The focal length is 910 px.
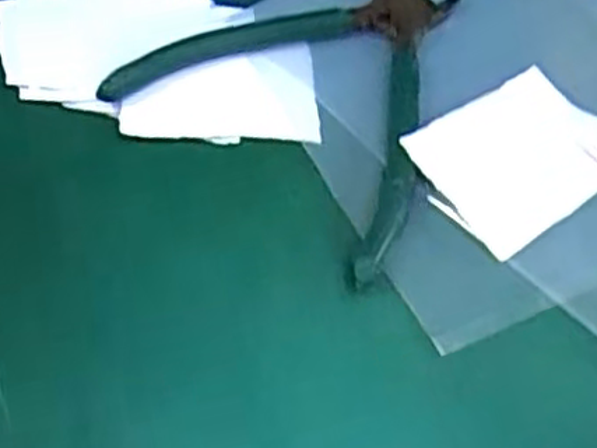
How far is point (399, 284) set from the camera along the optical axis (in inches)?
12.00

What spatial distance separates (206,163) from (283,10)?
3.02 inches

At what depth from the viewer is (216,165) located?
12.91 inches

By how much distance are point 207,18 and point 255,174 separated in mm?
73

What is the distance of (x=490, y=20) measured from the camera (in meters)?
0.37

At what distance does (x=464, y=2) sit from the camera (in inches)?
14.93

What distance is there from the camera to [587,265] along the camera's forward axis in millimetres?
320

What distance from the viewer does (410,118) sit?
0.33m

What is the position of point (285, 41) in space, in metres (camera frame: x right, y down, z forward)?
(-0.006, -0.071, 0.360)

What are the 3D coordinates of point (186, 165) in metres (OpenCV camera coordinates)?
(-0.040, -0.021, 0.324)

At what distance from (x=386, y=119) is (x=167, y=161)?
0.08 meters

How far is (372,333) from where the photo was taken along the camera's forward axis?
0.30m

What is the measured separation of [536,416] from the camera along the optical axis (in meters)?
0.28

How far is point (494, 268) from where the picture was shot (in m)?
0.32

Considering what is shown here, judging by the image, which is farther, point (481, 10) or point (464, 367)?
point (481, 10)

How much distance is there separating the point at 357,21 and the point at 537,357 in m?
0.15

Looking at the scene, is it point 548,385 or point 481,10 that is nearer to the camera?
point 548,385

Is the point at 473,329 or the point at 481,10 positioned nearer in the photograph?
the point at 473,329

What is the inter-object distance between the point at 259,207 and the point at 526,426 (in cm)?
11.2

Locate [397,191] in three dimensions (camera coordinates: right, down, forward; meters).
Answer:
(0.033, -0.011, 0.319)

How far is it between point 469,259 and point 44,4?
0.632 feet
